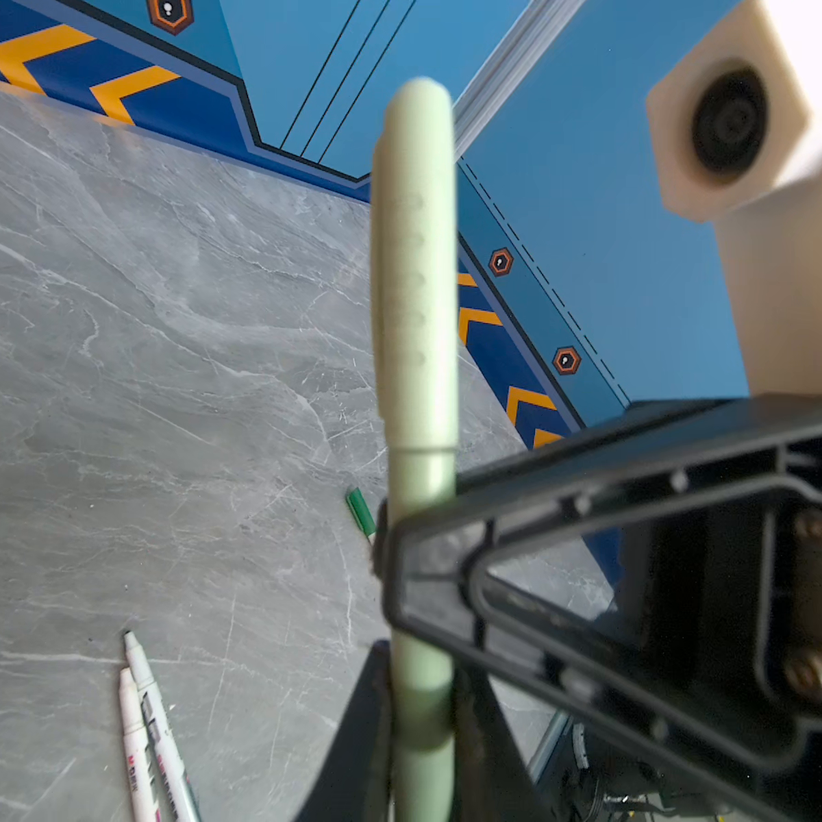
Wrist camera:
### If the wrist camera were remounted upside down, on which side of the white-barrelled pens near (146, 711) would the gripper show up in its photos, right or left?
left

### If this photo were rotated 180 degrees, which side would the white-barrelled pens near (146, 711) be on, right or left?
right

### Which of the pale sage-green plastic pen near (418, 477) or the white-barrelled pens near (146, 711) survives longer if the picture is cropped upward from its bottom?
the pale sage-green plastic pen

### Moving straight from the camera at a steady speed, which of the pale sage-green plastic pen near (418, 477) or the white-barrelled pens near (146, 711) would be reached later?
the white-barrelled pens

